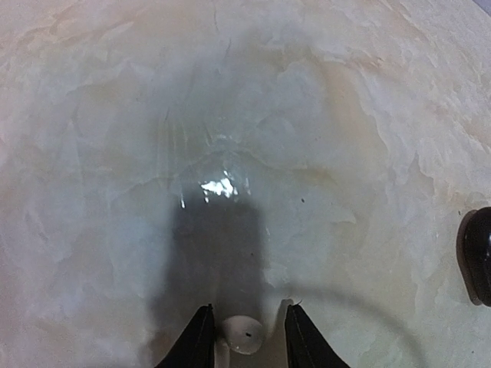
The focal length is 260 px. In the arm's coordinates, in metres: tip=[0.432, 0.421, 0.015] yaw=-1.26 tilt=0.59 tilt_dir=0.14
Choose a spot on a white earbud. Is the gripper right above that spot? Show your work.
White earbud: at (242, 337)
Where the gripper would land: (248, 314)
Error right in the picture ≈ -0.002 m
Error up in the picture ≈ -0.011 m
Picture right, in the arm's axes = (cos(yaw), sin(yaw)) = (cos(-1.26), sin(-1.26)) = (0.306, -0.952)
Picture up, in the arm's axes = (-sin(yaw), cos(yaw)) = (0.952, 0.306)
Move = error right × picture right + error up × picture up = -0.002 × (0.306, -0.952) + (-0.011) × (0.952, 0.306) = (-0.011, -0.001) m
Target = tip + move = (0.432, 0.421) + (-0.011, -0.001) = (0.421, 0.420) m
Distance to move = √((-0.011)² + (-0.001)²) = 0.011 m
Lined up (within 0.02 m)? 0.011 < 0.02, so yes
